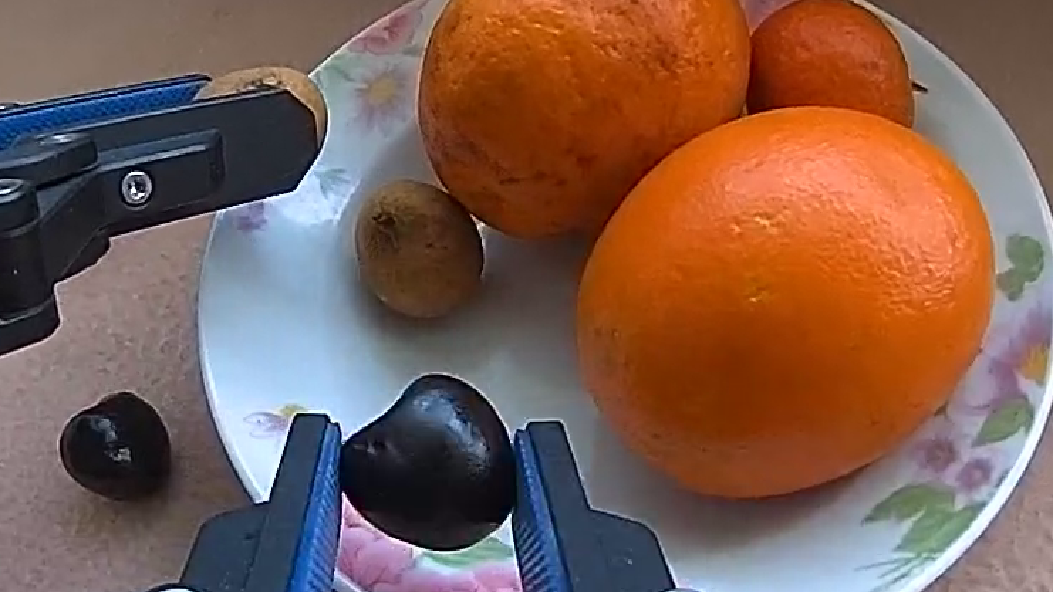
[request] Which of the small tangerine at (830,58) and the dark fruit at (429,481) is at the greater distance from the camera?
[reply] the small tangerine
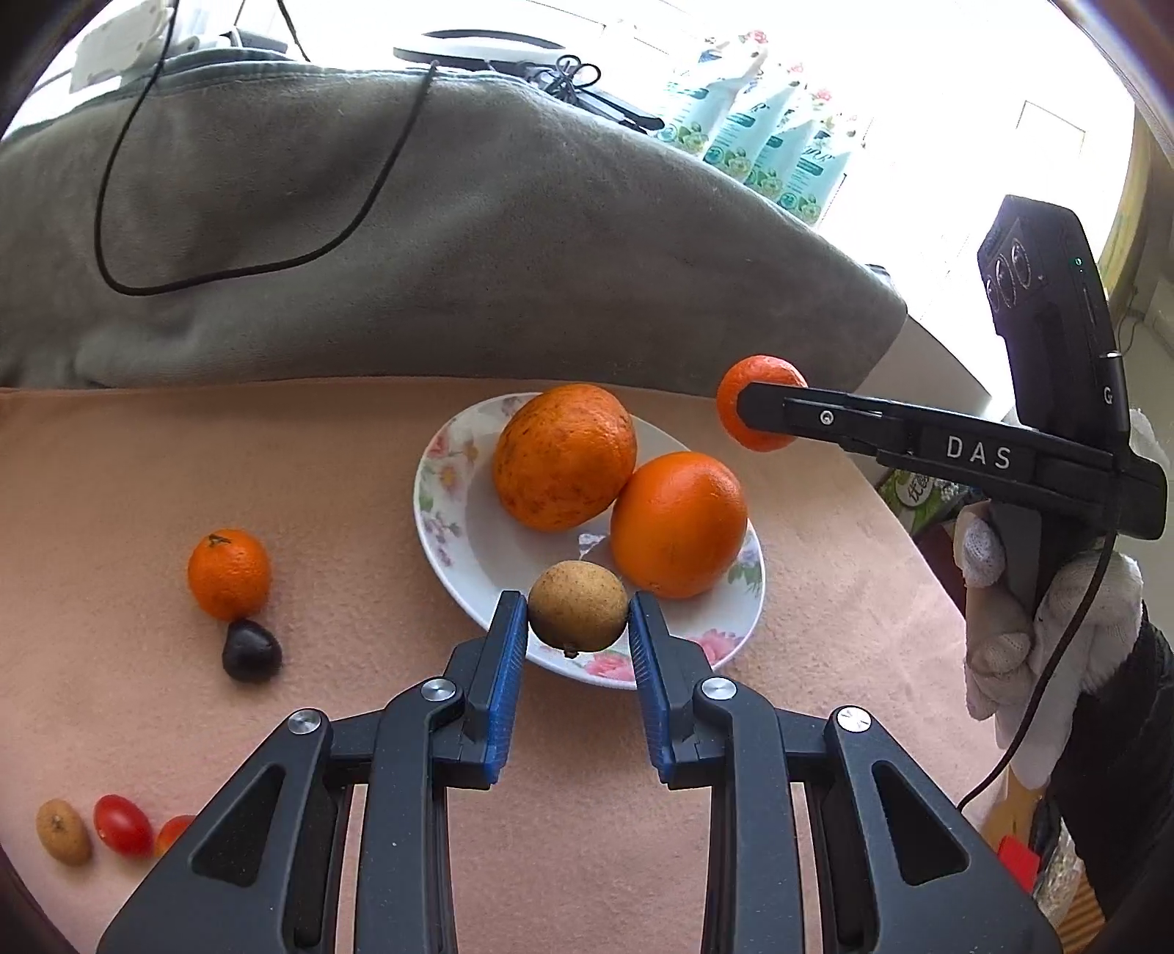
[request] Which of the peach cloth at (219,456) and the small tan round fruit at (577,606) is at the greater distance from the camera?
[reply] the peach cloth
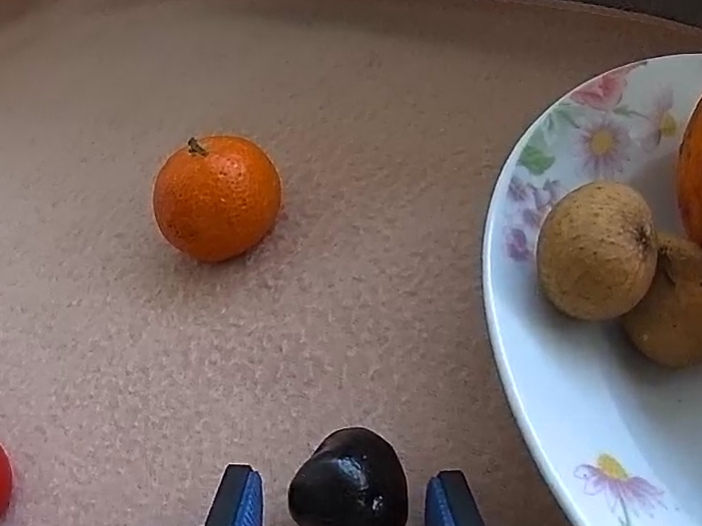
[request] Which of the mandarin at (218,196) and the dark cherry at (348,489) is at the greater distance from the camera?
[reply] the mandarin
